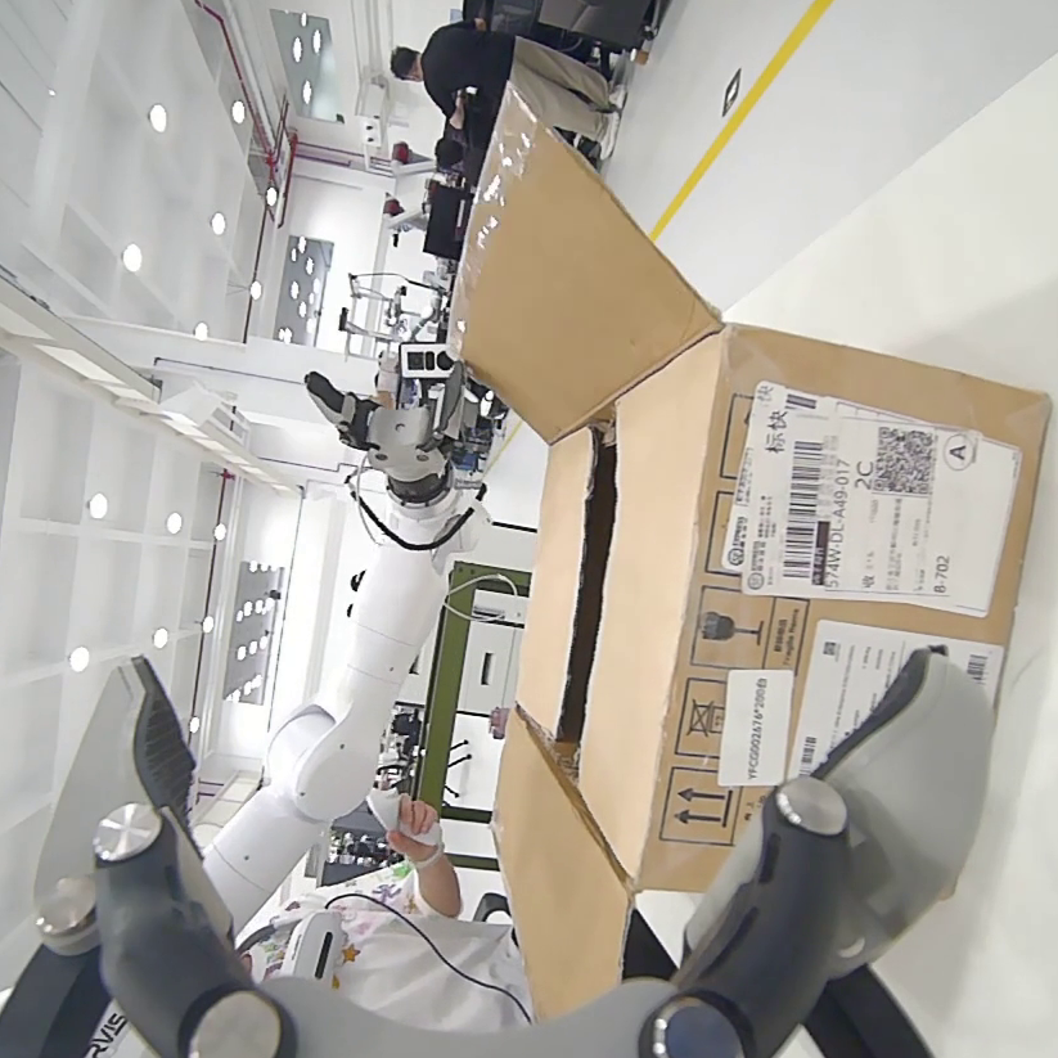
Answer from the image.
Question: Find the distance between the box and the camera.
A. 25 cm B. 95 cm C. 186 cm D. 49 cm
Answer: A.

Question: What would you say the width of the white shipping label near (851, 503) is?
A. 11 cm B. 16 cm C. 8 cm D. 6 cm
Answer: C.

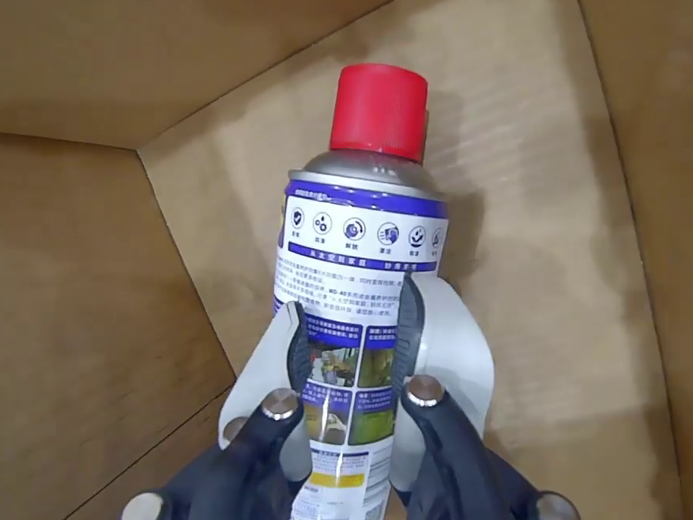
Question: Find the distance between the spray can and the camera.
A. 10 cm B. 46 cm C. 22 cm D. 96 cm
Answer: A.

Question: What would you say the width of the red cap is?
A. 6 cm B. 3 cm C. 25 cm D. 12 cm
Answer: B.

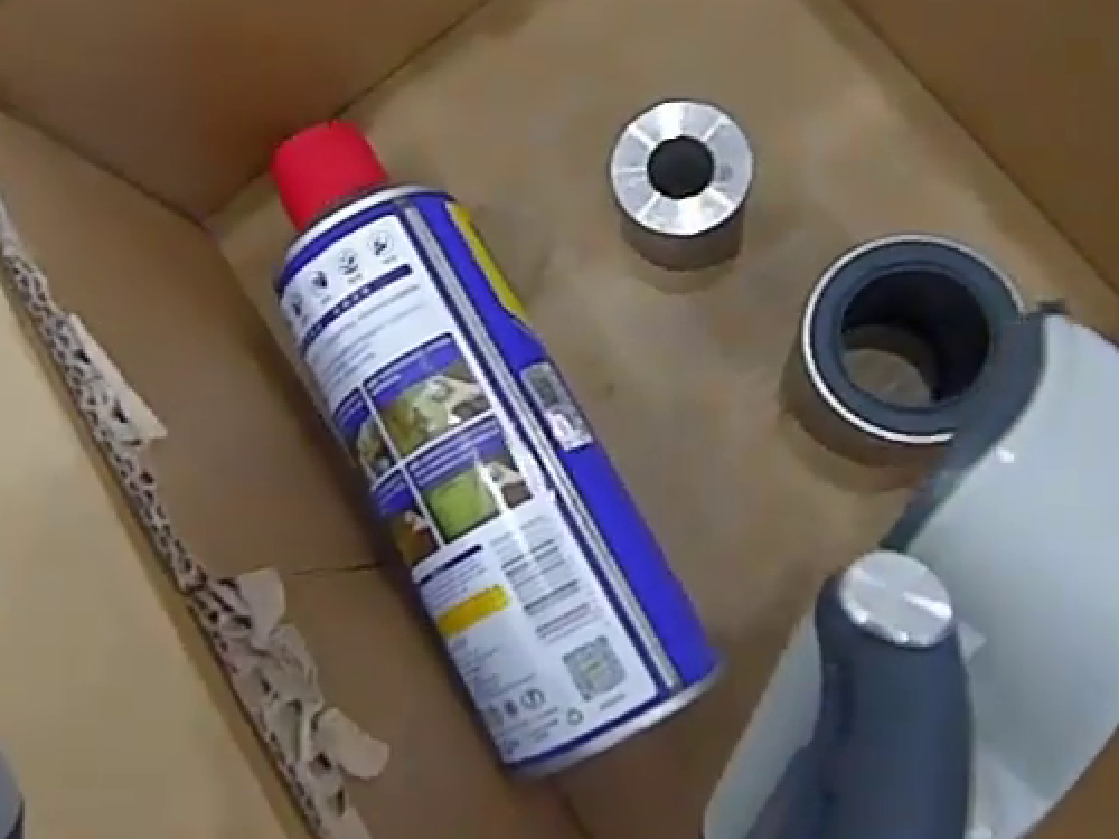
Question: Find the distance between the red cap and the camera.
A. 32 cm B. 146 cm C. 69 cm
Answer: A.

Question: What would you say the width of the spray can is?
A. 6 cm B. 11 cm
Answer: A.

